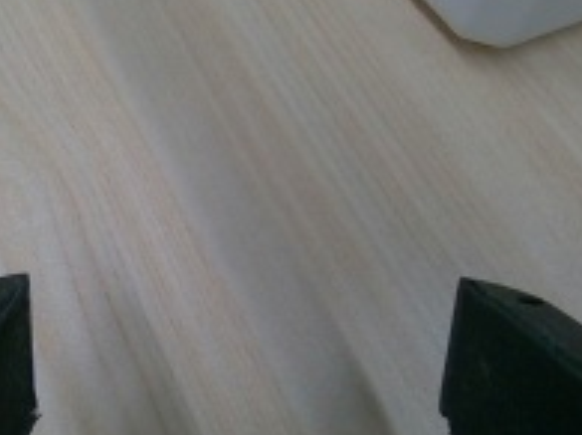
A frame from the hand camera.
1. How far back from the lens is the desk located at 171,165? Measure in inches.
Around 5.6 in
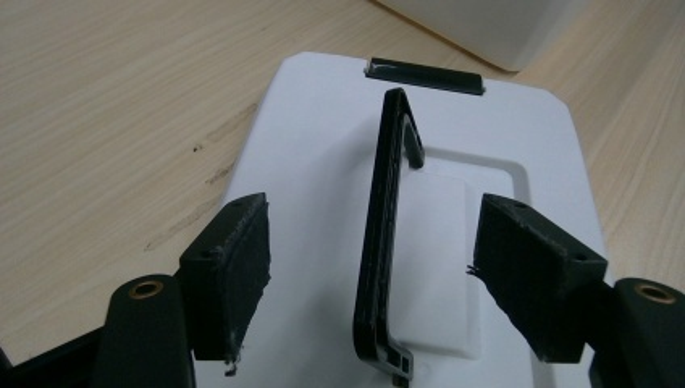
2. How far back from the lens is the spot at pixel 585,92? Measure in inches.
Around 9.8 in
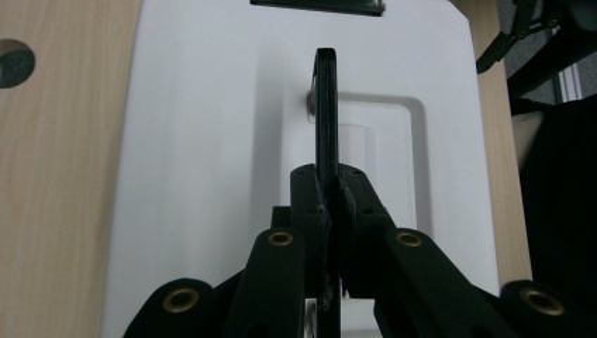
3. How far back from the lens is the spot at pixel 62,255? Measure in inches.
Around 10.4 in
